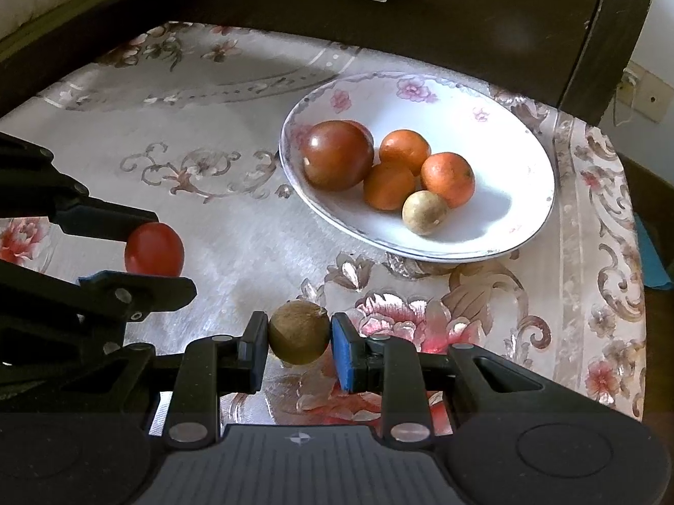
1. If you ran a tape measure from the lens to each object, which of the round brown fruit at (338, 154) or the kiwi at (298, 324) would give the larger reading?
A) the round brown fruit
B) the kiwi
A) the round brown fruit
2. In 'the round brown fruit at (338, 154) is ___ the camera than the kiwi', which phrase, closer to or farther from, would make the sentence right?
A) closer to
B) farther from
B) farther from
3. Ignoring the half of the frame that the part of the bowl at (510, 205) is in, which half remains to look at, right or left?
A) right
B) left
B) left
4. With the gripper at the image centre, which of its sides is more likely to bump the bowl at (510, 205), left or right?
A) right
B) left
A) right
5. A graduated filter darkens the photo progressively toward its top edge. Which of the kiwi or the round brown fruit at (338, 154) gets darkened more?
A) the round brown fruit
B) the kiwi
A) the round brown fruit
